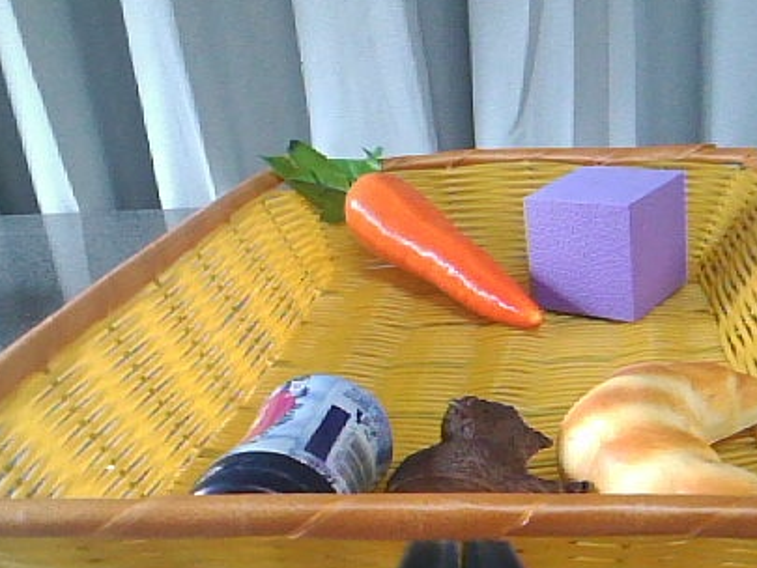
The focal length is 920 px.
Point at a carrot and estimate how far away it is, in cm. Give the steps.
Pixel: (391, 217)
Endpoints: (388, 260), (435, 207)
Size in pixels = √((435 - 388)² + (260 - 207)²) = 71 px
True size ≈ 3.8 cm
Depth = focal length · true size / size in pixels = 920 · 3.8 / 71 = 49.2 cm
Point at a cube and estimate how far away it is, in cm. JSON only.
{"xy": [606, 227], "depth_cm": 43.6}
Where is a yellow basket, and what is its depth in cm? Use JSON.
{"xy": [45, 475], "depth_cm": 28.6}
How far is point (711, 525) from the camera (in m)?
0.196
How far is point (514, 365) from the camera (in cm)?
42.3
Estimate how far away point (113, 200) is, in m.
0.799
